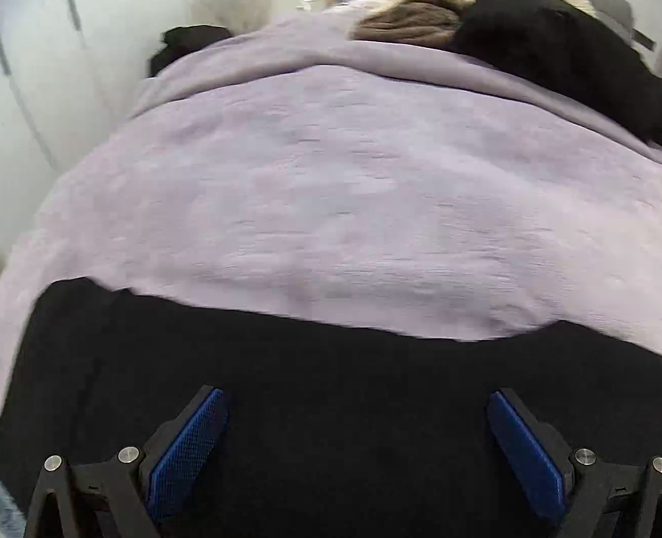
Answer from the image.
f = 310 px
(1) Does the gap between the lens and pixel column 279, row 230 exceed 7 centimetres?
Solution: yes
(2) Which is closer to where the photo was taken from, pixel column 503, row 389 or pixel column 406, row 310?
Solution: pixel column 503, row 389
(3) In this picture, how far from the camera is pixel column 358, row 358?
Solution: 10.8 centimetres
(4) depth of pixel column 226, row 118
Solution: 23.3 centimetres
